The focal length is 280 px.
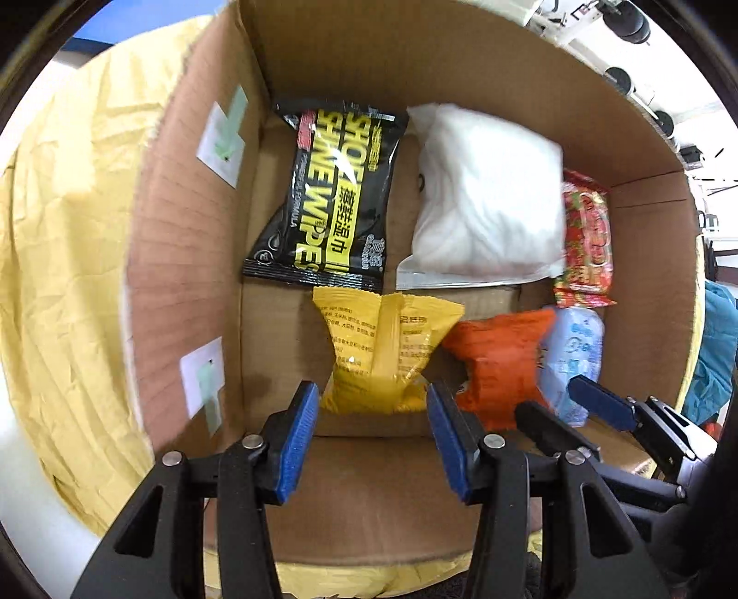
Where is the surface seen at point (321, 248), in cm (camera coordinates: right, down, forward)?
(-2.7, -3.6, 15.5)

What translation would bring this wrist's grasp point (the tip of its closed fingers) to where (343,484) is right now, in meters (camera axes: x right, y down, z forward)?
(-0.015, 0.065, 0.011)

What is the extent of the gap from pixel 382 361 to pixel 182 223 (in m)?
0.106

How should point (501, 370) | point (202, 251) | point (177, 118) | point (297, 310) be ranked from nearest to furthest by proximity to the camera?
point (177, 118) → point (202, 251) → point (501, 370) → point (297, 310)

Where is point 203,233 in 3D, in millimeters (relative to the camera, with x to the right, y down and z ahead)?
(-77, -36, 110)

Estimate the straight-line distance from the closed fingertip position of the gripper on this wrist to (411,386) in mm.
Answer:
20

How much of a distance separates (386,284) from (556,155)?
0.151 meters

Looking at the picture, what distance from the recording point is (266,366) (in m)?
0.177

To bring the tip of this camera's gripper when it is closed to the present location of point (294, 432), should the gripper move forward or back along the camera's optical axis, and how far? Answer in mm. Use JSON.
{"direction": "back", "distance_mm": 50}

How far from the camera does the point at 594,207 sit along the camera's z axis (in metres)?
0.154

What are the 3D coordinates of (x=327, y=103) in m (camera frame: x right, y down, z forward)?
(-0.027, -0.130, 0.140)

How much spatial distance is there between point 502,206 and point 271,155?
0.146 m

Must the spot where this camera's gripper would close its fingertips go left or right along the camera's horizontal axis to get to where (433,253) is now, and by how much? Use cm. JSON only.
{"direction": "right", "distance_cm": 3.4}

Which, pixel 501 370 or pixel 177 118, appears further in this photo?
pixel 501 370

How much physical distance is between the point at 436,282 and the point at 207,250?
0.126 meters

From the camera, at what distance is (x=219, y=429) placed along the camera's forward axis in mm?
136

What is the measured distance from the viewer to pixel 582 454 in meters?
0.065

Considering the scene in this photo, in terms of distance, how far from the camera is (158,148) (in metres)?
0.063

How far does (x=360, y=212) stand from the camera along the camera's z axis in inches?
6.09

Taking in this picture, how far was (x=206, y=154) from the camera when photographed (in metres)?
0.095

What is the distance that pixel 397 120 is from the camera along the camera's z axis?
149mm

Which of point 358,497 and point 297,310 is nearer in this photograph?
point 358,497

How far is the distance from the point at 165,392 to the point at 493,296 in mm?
193

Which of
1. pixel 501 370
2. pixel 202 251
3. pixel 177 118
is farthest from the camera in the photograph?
pixel 501 370

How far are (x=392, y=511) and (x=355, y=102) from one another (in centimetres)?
24.3

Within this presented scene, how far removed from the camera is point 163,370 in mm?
86

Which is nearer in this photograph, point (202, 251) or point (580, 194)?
point (202, 251)
